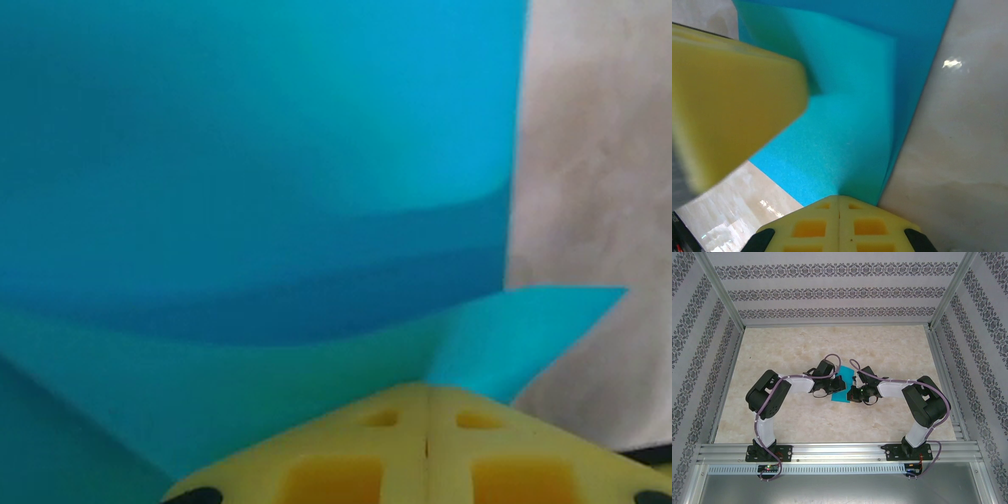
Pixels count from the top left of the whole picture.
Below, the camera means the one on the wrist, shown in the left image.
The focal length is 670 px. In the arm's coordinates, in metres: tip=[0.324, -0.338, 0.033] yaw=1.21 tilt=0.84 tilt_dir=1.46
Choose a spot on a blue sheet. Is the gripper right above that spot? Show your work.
Blue sheet: at (214, 17)
Where the gripper would land: (353, 375)
Offset right in the image ≈ -0.019 m
Offset up in the image ≈ 0.055 m
Image right, in the arm's axes = (cos(yaw), sin(yaw)) = (cos(1.21), sin(1.21)) = (0.353, 0.936)
Image up, in the arm's axes = (-sin(yaw), cos(yaw)) = (-0.936, 0.353)
Move = offset right × image right + offset up × image up = -0.019 × (0.353, 0.936) + 0.055 × (-0.936, 0.353) = (-0.058, 0.002) m
Target = tip + move = (0.324, -0.338) + (-0.058, 0.002) = (0.266, -0.336) m
Length of the move = √((-0.058)² + 0.002²) = 0.058 m
Lined up (within 0.02 m)? 0.058 ≥ 0.02, so no
